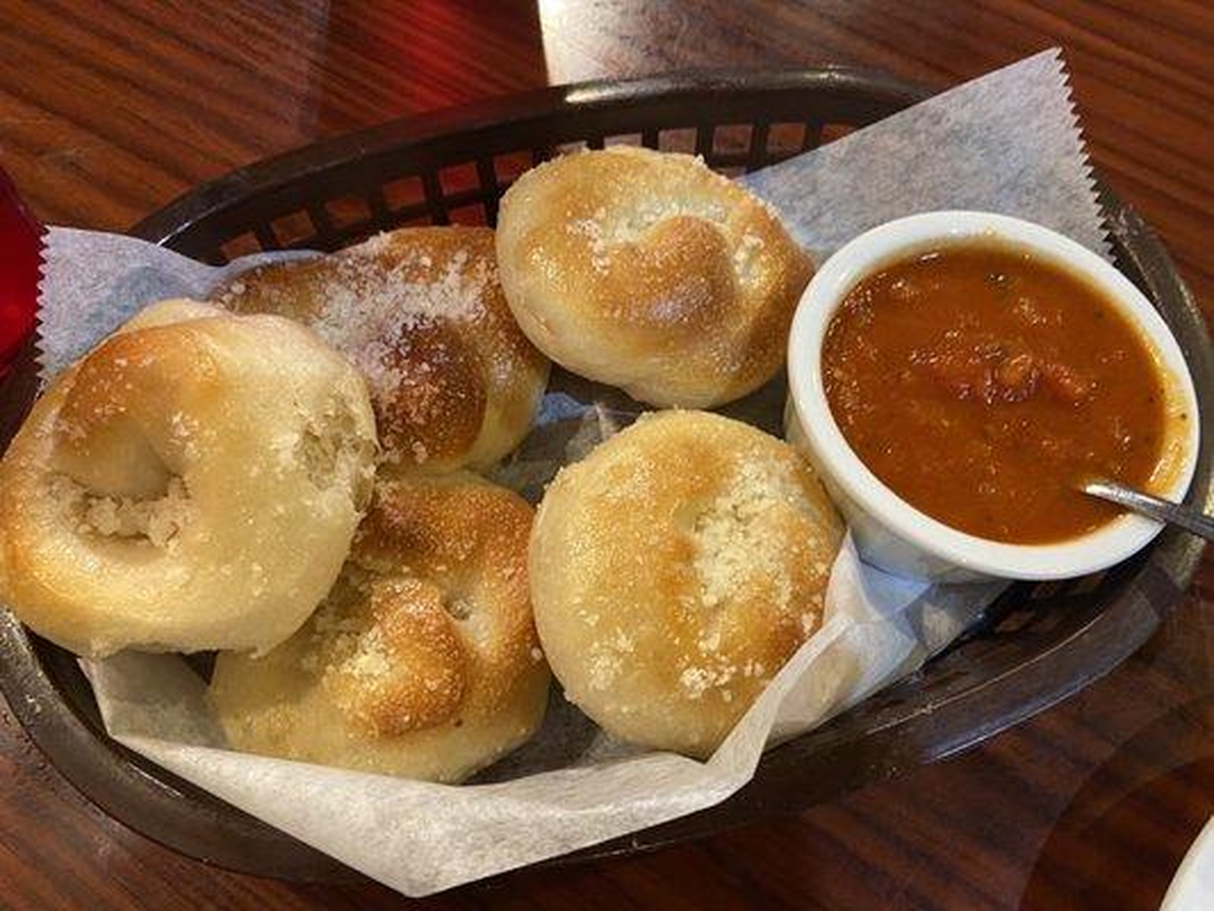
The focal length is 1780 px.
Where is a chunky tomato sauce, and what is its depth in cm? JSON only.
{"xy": [991, 392], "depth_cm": 35.3}
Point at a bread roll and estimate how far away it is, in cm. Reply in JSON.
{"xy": [677, 577], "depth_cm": 33.9}
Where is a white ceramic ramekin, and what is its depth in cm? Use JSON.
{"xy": [882, 504], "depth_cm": 34.4}
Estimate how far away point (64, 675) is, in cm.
34.1
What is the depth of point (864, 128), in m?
0.407
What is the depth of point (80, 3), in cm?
48.3
